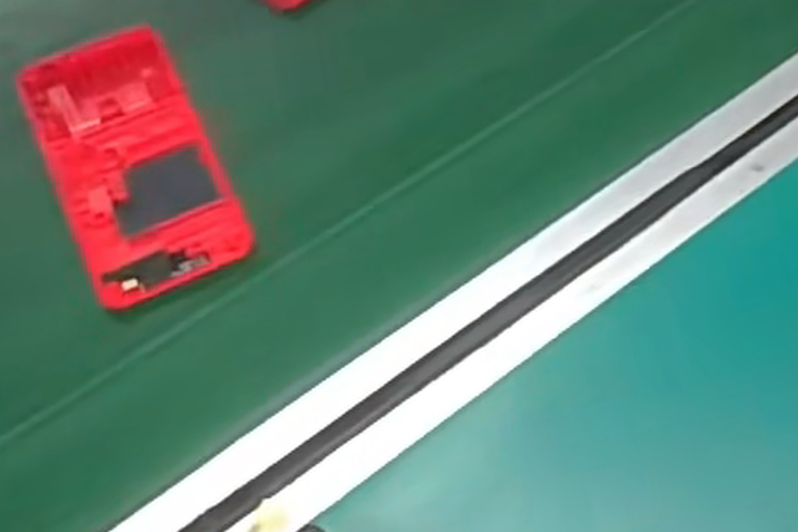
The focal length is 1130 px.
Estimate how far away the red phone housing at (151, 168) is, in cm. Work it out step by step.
Edges: (86, 42), (185, 285)
Real span ≈ 10.8 cm
Span in pixels = √((185 − 86)² + (285 − 42)²) = 262 px
Distance from the camera = focal length × real span / span in pixels = 1130 × 10.8 / 262 = 46.6 cm
